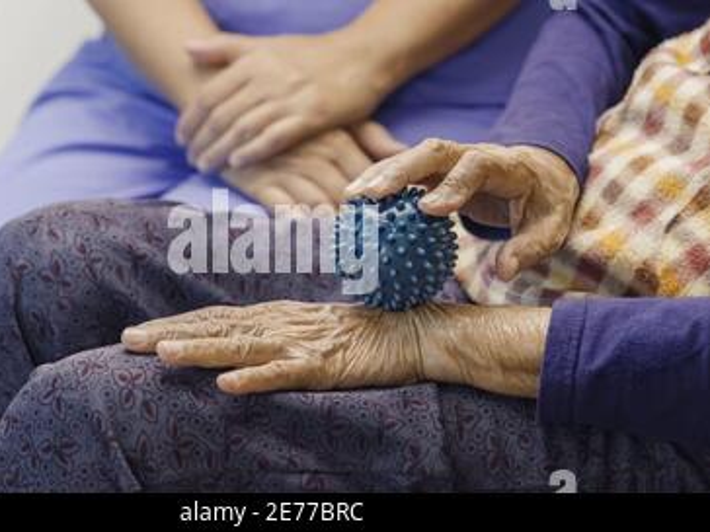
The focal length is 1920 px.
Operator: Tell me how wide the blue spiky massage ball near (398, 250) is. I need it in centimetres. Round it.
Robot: Maybe 7 centimetres.
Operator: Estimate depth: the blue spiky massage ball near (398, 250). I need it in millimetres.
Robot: About 1136 millimetres.
